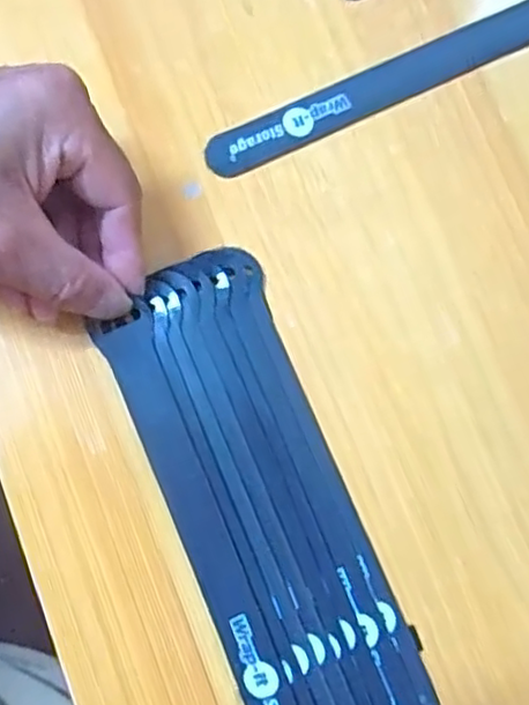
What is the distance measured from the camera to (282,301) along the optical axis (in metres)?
0.302

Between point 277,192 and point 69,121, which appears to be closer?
point 69,121

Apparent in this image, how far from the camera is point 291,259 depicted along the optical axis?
0.303 m

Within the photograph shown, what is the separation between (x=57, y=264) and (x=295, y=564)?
0.146 m

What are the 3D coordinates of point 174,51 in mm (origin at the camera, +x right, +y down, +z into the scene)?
(-40, -132, 312)

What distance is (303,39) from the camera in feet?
1.045

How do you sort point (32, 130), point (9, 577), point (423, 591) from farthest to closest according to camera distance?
point (9, 577) > point (423, 591) > point (32, 130)

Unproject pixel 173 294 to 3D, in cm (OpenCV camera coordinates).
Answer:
(-3.8, -2.4, 29.0)

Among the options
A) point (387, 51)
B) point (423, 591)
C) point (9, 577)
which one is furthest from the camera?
point (9, 577)

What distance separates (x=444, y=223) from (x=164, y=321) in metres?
0.123

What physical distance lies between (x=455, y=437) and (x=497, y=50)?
176mm

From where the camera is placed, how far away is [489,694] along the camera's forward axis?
28.6 cm

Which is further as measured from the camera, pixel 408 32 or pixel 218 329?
pixel 408 32

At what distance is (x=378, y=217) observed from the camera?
12.20 inches

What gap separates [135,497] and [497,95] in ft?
0.758

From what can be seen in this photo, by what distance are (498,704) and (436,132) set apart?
0.757 ft

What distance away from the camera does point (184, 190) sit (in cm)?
30.3

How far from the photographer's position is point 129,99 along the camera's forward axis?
1.018 ft

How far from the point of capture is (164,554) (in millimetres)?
286

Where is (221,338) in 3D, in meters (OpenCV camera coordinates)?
(-0.019, -0.006, 0.296)

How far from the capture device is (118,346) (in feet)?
0.935
